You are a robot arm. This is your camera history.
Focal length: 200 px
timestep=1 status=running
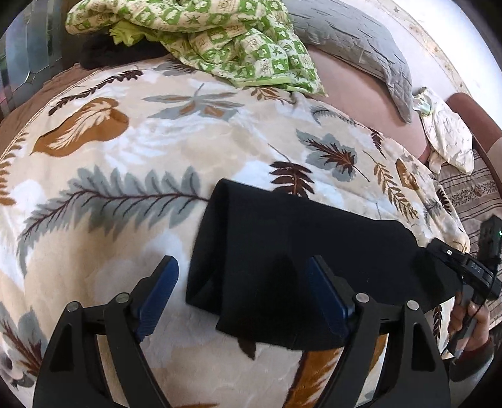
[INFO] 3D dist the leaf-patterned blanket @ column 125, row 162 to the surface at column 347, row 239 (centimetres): 22.8
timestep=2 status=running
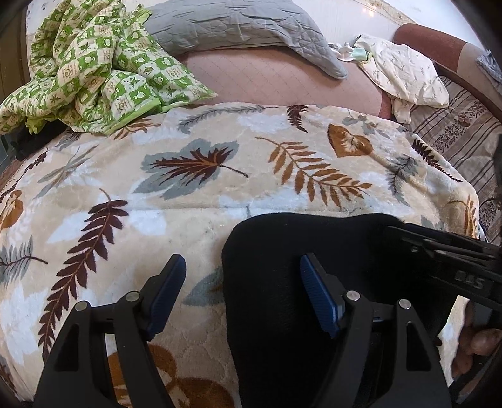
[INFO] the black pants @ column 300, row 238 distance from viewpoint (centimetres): 13.5
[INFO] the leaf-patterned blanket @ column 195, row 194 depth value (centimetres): 21.9
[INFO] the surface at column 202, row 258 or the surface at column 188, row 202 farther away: surface at column 188, row 202
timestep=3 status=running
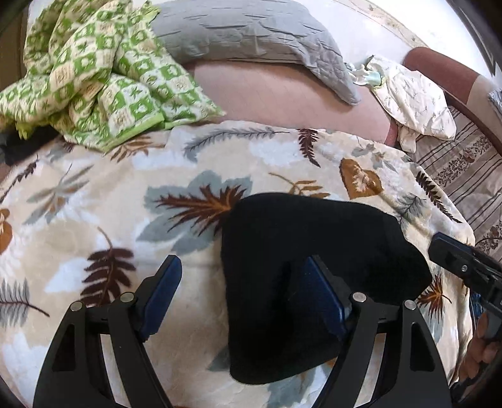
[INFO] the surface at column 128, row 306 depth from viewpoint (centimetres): 6.0
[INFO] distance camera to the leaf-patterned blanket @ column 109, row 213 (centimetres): 20.0
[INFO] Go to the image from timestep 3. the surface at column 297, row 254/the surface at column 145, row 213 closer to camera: surface at column 297, row 254
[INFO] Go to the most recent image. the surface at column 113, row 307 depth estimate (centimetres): 5.8
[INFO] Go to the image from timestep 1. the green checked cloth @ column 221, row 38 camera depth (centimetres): 29.1
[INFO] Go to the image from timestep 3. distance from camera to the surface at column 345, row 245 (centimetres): 16.2
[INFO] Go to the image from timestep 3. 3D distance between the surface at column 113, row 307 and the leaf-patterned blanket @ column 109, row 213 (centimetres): 18.9
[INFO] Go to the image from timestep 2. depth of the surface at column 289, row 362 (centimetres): 8.0
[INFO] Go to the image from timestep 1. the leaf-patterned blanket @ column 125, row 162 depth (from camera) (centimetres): 16.5
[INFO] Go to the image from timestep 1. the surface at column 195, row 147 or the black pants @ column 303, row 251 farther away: surface at column 195, row 147
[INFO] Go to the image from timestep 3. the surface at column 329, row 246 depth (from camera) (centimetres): 15.9
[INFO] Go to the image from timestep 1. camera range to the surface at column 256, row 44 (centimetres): 30.4
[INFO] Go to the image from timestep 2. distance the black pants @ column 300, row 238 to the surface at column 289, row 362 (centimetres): 8.4
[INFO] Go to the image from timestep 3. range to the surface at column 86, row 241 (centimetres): 16.3
